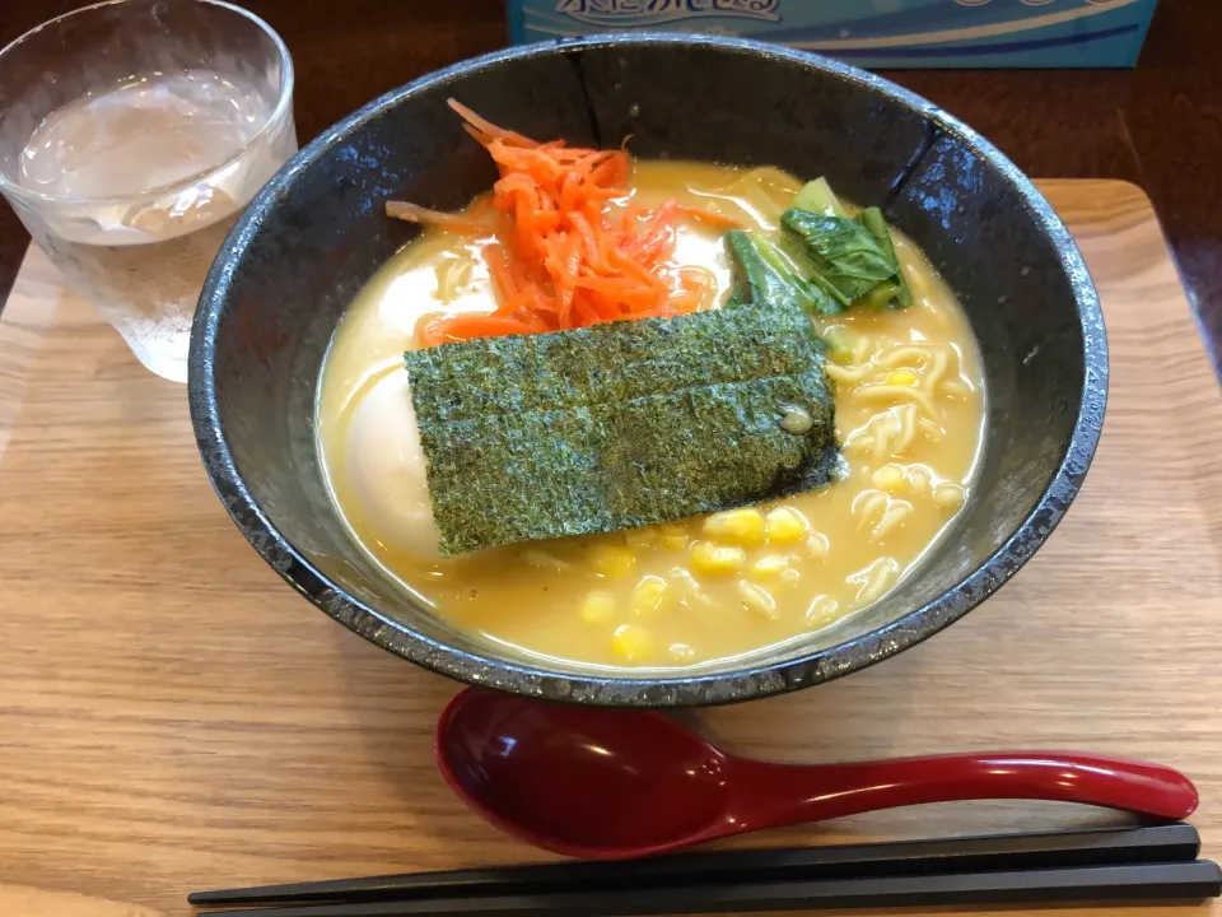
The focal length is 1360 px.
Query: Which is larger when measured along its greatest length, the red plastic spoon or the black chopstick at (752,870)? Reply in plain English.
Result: Comparing the red plastic spoon and the black chopstick at (752,870), the one that measures more along its longest axis is the black chopstick.
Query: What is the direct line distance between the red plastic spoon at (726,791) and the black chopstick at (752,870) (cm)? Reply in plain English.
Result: In the real scene, the red plastic spoon at (726,791) and the black chopstick at (752,870) are separated by 1.8 cm, point to point.
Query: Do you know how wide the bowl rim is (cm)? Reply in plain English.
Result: The bowl rim measures 18.7 cm across.
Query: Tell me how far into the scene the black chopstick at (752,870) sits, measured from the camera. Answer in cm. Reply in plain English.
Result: Measured from the camera, the black chopstick at (752,870) is 30.3 cm away.
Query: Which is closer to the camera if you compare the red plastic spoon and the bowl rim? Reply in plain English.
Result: In this photo, of the red plastic spoon and the bowl rim, the one closer to the camera is the bowl rim.
